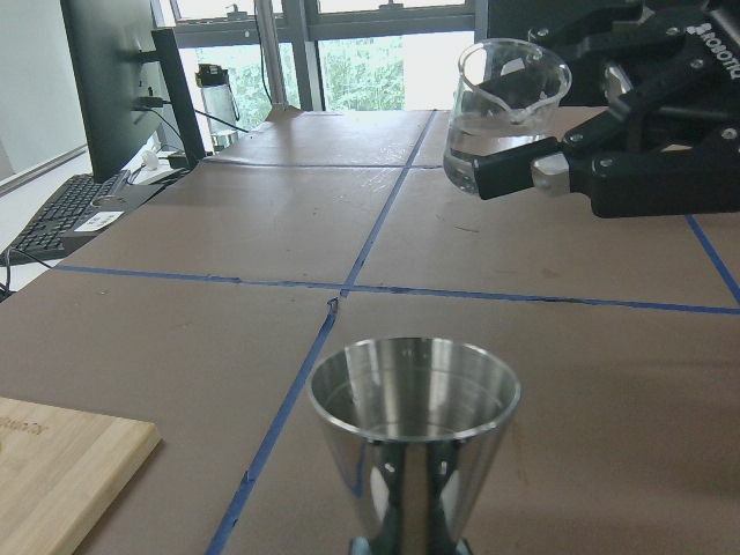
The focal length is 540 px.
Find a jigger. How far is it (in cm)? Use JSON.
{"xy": [428, 448], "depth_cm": 18.3}
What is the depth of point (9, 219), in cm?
113.3
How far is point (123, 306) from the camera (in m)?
0.603
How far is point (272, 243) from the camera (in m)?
0.715
